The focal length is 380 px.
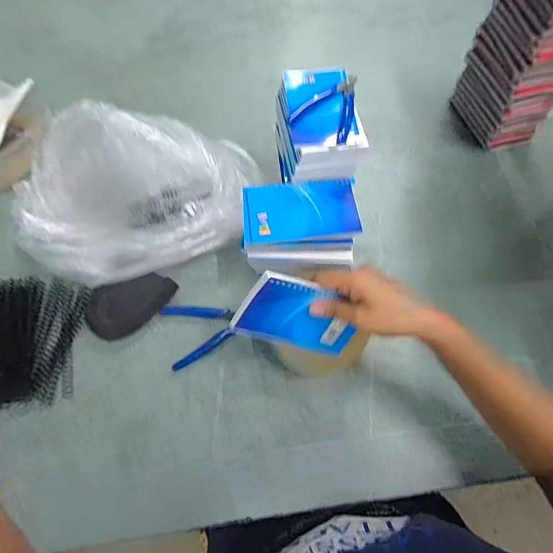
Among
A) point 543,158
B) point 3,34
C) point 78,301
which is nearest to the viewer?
point 78,301

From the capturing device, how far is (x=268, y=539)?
469 mm

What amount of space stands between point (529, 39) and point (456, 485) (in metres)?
0.588

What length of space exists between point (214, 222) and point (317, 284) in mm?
202

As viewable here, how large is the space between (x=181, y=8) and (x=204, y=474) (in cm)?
94.6

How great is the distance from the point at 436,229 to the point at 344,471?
0.386 meters

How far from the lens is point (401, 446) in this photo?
0.455 metres

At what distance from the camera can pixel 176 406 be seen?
0.474 m

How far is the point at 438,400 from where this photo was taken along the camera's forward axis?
0.477 m

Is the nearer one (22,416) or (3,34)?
(22,416)

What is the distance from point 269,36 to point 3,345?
2.413ft

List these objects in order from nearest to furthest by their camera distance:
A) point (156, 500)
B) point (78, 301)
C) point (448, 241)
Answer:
point (156, 500)
point (78, 301)
point (448, 241)

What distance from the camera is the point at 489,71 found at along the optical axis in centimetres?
61.0

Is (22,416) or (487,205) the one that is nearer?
(22,416)

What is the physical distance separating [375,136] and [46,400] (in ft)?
2.141

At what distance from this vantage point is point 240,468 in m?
0.449

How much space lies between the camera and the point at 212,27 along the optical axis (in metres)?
0.823

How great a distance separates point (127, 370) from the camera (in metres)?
0.487

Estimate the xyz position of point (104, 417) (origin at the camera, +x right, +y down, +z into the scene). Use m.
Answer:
(-0.213, 0.175, 0.470)

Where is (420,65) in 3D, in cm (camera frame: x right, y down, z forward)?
(28.7, -42.0, 75.9)

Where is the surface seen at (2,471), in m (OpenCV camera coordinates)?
(-0.326, 0.232, 0.453)

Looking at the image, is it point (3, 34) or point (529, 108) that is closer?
point (529, 108)

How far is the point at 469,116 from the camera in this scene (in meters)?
0.677
